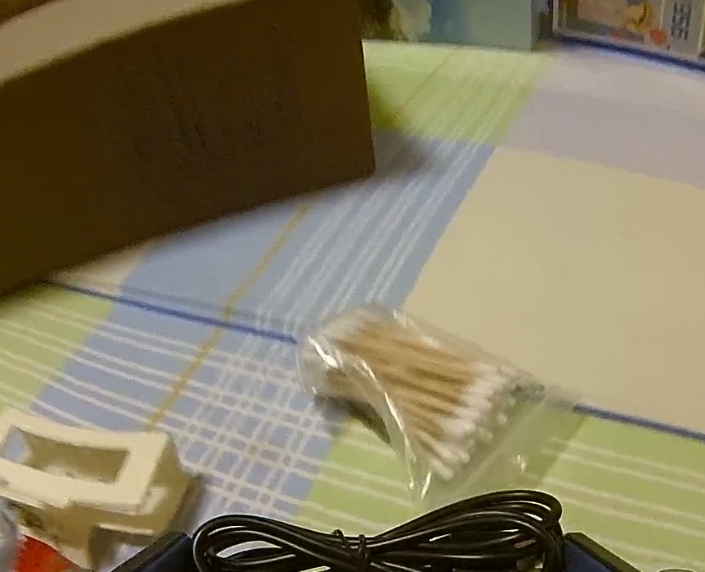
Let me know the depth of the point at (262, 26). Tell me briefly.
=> Close to 27 centimetres.
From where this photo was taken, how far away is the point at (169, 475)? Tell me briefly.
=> 20 centimetres.
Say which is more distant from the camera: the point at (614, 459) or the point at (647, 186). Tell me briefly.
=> The point at (647, 186).
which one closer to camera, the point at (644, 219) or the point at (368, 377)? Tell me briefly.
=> That's the point at (368, 377).
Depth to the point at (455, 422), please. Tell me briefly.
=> 20 centimetres, roughly.
